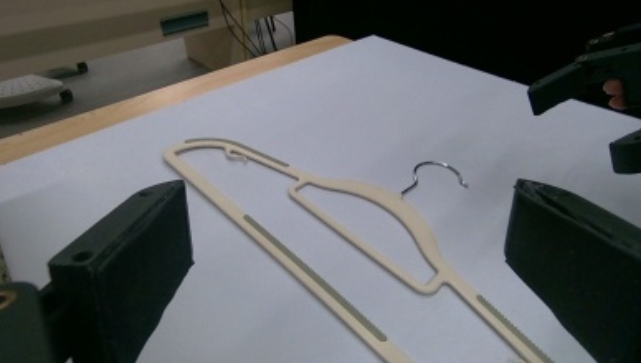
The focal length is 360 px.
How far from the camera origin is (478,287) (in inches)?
10.45

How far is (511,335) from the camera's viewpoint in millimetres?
236

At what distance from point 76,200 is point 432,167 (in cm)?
34.1

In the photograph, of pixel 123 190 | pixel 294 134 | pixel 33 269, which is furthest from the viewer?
pixel 294 134

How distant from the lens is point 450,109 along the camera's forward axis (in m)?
0.47

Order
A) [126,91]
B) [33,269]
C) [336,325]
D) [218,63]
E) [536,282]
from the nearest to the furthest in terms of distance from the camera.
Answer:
1. [536,282]
2. [336,325]
3. [33,269]
4. [126,91]
5. [218,63]

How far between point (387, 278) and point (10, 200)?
334mm

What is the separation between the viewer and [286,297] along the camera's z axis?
0.827 ft

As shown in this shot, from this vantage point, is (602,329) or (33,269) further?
(33,269)

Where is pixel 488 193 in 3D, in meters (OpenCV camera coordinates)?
(0.159, 0.012, 0.345)

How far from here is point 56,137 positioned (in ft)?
1.37

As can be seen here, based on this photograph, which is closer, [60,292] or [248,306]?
[60,292]

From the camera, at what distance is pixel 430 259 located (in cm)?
27.9

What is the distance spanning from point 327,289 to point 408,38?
1.07 m

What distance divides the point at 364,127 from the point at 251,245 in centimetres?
21.0

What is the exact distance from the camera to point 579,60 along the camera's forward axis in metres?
0.27

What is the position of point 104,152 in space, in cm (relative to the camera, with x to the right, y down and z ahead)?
(-22.7, -3.1, 36.9)

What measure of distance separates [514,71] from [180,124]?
0.87m

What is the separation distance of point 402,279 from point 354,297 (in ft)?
0.13

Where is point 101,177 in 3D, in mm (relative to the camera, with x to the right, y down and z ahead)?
(-213, -4, 341)

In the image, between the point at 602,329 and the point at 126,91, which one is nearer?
the point at 602,329

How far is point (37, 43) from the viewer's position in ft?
3.71

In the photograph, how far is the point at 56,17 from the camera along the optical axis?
3.718ft
